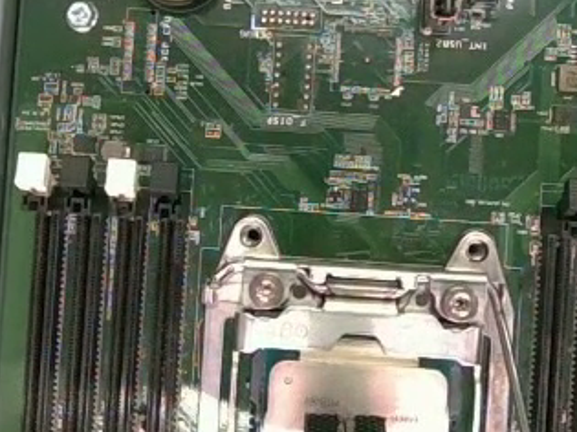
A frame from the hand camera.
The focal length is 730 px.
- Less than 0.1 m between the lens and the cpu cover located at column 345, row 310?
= no
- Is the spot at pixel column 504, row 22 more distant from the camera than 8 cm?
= yes
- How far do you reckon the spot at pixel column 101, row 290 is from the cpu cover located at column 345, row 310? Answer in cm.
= 6.0
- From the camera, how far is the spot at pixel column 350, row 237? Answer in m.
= 0.181
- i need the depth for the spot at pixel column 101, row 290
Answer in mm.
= 181
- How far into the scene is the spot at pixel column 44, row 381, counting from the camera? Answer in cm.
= 18.1
